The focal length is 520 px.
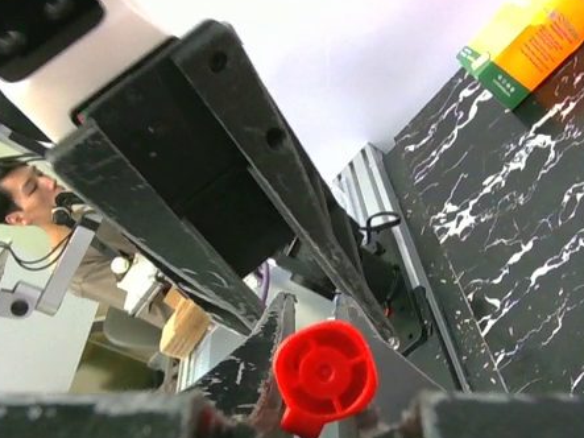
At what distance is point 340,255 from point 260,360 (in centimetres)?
9.0

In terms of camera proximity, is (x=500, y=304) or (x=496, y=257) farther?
(x=496, y=257)

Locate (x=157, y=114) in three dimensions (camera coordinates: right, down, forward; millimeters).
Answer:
(-45, -35, 178)

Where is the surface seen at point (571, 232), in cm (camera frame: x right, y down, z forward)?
(24.5, 1.2, 43.5)

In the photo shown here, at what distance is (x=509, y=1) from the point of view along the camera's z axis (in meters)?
0.570

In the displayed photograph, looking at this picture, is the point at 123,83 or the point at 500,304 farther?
the point at 500,304

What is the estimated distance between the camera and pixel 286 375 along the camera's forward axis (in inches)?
3.11

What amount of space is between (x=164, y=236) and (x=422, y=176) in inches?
21.17

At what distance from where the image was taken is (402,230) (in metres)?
0.642

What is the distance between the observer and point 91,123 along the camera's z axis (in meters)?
0.171

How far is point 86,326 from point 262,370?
2.496m

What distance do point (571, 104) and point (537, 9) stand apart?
104 millimetres

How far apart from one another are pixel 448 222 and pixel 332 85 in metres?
0.307

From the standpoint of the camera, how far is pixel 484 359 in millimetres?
446

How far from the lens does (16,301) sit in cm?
75.3

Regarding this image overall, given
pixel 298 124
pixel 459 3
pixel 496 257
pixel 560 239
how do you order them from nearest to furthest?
pixel 560 239, pixel 496 257, pixel 459 3, pixel 298 124

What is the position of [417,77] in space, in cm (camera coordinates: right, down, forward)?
(18.7, -21.1, 76.8)

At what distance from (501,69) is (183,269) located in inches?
19.02

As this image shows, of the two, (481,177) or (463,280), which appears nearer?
(463,280)

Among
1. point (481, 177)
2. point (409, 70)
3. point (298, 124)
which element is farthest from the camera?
point (298, 124)

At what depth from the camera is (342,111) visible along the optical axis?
2.637ft

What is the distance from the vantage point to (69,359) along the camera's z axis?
2.301 meters

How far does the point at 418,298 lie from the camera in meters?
0.548
